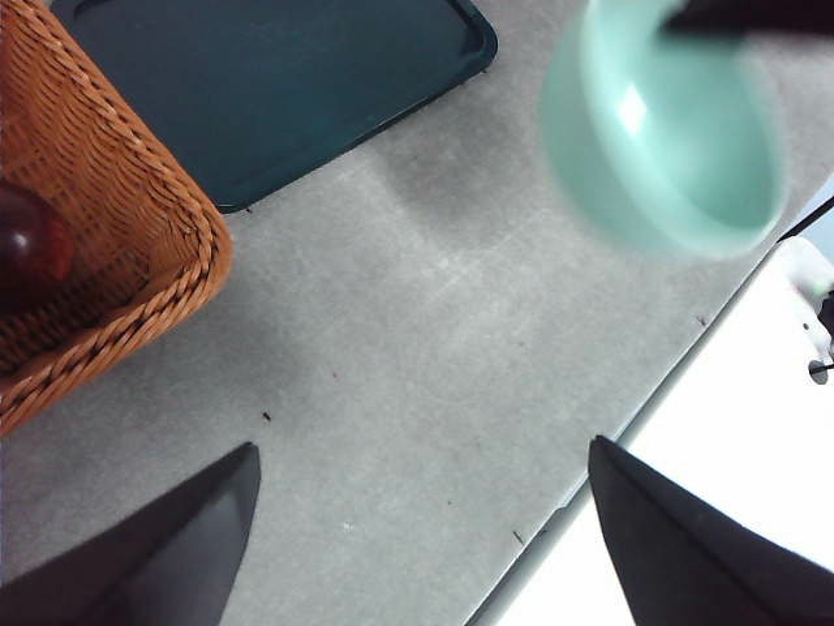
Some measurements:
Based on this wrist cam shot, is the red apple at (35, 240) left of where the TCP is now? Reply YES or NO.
YES
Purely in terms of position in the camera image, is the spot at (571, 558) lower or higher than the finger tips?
lower
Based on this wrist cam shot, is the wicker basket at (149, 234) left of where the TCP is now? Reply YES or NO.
YES
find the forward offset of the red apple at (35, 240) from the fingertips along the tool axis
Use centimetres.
13.9
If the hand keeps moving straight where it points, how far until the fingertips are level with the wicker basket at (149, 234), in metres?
0.186
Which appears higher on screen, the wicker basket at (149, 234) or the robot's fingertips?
the wicker basket at (149, 234)
